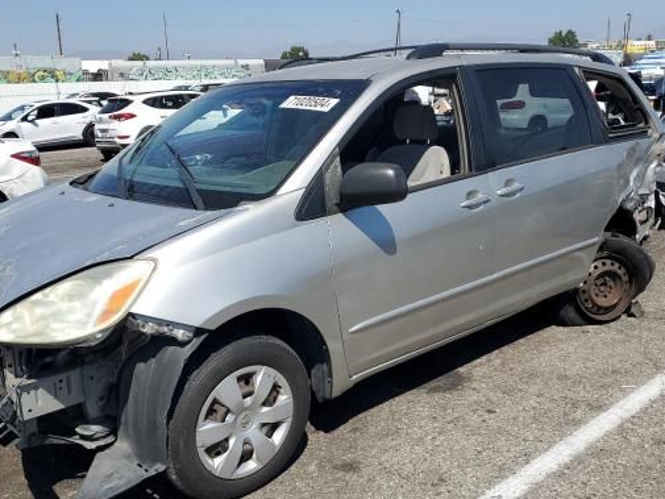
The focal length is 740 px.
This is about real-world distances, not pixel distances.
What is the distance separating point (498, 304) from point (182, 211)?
1.89 metres

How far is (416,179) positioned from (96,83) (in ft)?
118

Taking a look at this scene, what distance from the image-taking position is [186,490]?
9.30 ft

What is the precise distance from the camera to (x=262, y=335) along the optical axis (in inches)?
118

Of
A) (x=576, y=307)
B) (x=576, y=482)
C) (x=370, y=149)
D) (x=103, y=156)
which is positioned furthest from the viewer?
(x=103, y=156)

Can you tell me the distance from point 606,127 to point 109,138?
47.3ft

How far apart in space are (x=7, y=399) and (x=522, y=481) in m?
2.12

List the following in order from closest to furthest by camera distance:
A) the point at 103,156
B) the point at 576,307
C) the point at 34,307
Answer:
the point at 34,307
the point at 576,307
the point at 103,156

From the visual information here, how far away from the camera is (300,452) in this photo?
11.2 feet

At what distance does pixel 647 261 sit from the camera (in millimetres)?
4784

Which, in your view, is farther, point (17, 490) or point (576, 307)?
point (576, 307)

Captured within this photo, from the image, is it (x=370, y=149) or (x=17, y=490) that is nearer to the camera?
(x=17, y=490)

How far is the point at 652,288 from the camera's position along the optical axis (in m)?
5.95

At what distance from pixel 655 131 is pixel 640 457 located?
9.07 ft

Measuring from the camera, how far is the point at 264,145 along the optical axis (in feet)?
11.7

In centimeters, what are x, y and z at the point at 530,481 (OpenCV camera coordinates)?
(84, 99, 315)

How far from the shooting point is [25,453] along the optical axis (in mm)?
3483

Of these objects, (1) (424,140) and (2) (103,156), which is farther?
(2) (103,156)

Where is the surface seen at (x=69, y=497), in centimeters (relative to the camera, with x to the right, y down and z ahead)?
(-113, 106, 309)

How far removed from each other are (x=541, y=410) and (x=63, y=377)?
2.41 m

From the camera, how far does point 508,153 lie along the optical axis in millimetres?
4068

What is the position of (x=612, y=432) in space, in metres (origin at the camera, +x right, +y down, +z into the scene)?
(1.35, 0.88, 3.58)

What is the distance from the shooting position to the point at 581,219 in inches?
177
